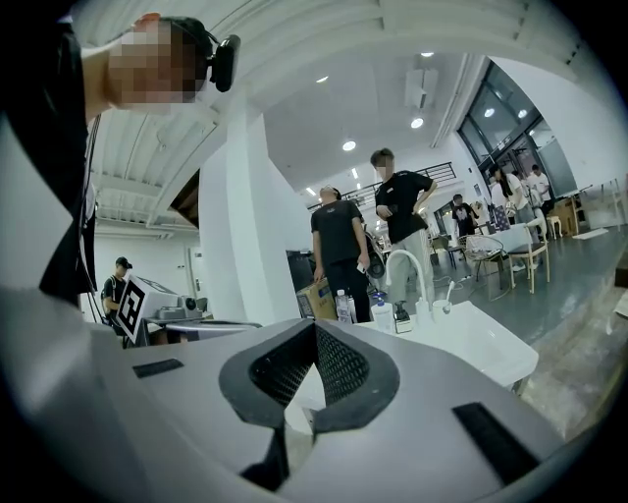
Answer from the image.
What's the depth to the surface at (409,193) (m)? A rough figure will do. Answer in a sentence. That's 1.2 m.
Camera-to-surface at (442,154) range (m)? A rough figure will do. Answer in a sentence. Its depth is about 4.6 m.
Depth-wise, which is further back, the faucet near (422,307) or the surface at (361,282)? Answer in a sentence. That's the surface at (361,282).
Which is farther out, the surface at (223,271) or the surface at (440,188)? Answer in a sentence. The surface at (440,188) is the more distant one.
